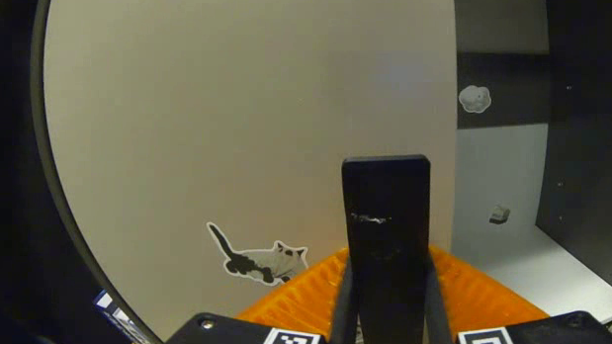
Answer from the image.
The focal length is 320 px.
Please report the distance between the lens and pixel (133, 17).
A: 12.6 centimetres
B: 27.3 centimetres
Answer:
A
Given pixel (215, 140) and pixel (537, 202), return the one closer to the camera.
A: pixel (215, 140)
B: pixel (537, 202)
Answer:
A
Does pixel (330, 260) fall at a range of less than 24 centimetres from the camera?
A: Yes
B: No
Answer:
A
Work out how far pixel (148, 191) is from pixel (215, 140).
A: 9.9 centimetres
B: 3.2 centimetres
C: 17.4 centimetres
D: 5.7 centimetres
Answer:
D
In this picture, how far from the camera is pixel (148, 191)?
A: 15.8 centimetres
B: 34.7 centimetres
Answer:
A
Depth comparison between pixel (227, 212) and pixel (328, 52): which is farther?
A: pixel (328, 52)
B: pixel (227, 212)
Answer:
B
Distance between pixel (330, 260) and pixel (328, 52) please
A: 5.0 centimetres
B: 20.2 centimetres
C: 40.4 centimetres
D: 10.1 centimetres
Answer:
D
